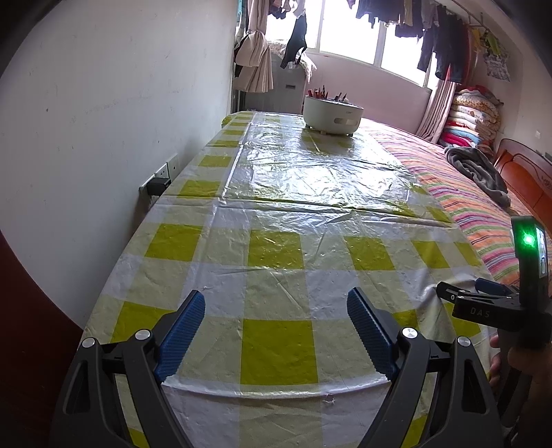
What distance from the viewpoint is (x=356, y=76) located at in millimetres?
1888

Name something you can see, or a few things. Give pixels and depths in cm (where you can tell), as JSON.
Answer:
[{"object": "table", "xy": [276, 214], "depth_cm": 27.3}, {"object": "white wall", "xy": [104, 138]}, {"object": "white round bin", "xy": [333, 114], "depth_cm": 58.4}]

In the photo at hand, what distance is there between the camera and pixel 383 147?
0.644 meters

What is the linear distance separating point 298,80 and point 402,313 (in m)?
2.011

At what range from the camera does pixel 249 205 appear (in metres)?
0.283

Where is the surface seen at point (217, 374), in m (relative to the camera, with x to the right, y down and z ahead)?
(-0.042, 0.100, 0.123)

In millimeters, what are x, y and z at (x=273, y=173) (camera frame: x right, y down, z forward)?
(-4, -107, 363)

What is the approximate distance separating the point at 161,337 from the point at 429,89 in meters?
3.355

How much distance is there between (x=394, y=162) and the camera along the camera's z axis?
1.763ft

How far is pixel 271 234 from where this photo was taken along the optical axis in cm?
24.3

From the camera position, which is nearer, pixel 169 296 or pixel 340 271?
pixel 169 296

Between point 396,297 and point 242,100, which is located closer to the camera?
point 396,297

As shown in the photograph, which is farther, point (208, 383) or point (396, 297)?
point (396, 297)

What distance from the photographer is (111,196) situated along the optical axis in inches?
14.71

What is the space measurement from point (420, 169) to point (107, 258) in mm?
928

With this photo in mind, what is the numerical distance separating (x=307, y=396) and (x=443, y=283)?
19.6cm

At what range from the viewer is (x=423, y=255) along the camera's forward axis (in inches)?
9.56

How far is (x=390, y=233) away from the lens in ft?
0.887
